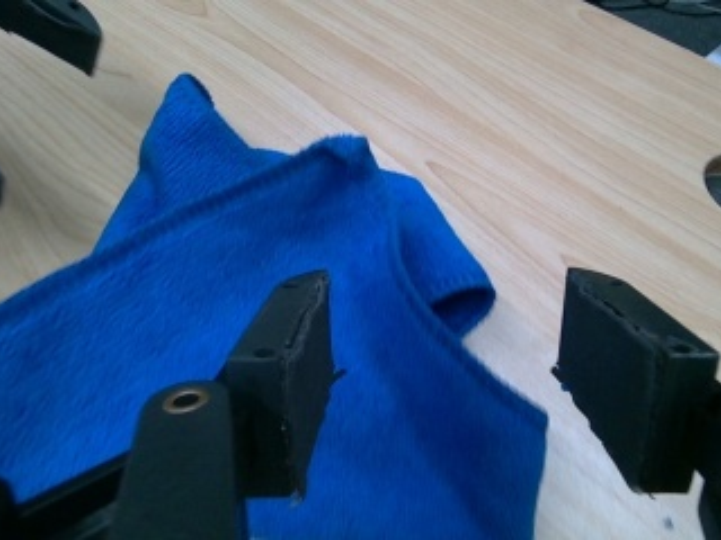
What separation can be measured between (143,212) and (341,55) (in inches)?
5.70

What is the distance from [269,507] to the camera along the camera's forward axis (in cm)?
14.0

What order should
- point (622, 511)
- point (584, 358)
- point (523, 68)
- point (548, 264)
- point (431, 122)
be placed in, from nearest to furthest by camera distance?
point (584, 358) < point (622, 511) < point (548, 264) < point (431, 122) < point (523, 68)

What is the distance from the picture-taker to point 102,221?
0.701 feet

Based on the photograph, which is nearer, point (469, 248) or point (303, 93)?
point (469, 248)

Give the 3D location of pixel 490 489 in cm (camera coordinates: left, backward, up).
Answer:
(-3.9, -14.2, -6.5)

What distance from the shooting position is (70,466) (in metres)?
0.15

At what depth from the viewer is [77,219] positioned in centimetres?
21.5

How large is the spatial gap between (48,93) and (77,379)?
17.1 cm

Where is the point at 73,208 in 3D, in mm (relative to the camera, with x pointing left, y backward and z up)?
(121, -218, 26)

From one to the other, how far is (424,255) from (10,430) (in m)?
0.14

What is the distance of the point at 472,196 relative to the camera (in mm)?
218

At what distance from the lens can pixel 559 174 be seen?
224mm

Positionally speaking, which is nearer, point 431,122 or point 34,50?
point 431,122

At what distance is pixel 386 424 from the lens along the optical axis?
0.515ft

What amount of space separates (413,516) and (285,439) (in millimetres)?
90

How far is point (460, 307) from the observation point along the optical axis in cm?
18.1

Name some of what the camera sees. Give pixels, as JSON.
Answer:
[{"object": "cloth", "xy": [262, 289]}]
